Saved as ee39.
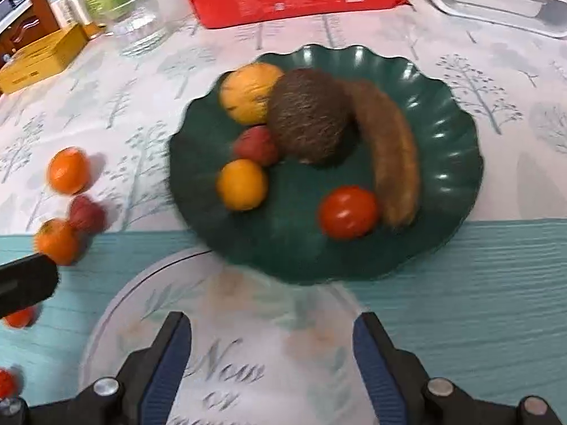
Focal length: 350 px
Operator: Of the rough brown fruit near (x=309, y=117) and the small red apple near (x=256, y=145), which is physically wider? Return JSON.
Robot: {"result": "rough brown fruit"}
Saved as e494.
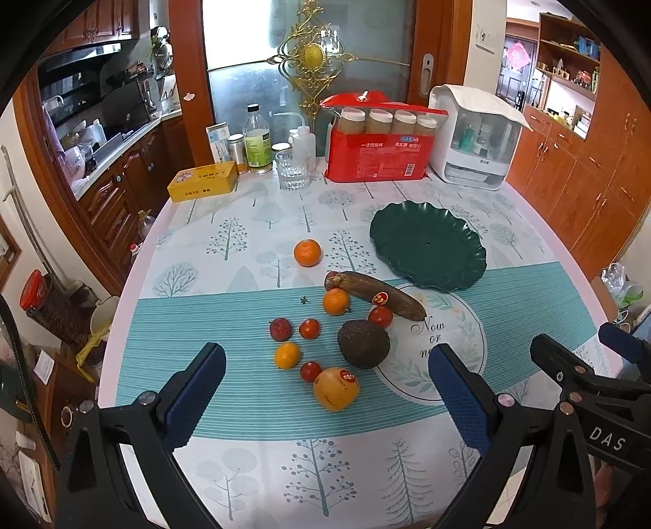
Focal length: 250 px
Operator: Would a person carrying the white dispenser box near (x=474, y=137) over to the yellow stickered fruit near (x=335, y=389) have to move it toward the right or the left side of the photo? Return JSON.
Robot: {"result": "left"}
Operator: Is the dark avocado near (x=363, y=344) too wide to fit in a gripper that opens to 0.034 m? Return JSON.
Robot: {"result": true}
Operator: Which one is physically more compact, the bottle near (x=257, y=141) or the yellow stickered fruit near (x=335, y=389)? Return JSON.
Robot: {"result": "yellow stickered fruit"}
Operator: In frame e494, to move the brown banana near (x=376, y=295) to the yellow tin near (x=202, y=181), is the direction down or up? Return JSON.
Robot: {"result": "up"}
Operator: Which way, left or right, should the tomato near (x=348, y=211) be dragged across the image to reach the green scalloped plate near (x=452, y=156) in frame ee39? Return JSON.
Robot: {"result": "right"}
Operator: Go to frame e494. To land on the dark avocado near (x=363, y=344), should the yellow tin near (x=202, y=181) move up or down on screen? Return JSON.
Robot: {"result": "down"}
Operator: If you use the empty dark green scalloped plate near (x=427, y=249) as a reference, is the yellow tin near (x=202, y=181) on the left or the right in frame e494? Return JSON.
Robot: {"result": "left"}
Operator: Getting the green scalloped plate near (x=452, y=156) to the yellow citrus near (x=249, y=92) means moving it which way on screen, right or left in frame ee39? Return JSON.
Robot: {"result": "left"}
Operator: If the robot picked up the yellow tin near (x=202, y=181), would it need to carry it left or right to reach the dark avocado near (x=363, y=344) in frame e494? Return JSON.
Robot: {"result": "right"}
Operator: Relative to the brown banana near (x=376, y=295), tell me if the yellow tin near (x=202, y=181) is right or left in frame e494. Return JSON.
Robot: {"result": "left"}
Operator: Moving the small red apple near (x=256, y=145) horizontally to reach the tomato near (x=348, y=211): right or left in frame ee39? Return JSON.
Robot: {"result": "right"}
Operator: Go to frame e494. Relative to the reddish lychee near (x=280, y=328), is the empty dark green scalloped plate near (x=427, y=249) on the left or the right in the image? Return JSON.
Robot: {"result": "right"}
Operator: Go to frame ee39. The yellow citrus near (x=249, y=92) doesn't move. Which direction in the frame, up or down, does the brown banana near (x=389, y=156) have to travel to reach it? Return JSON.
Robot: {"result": "up"}
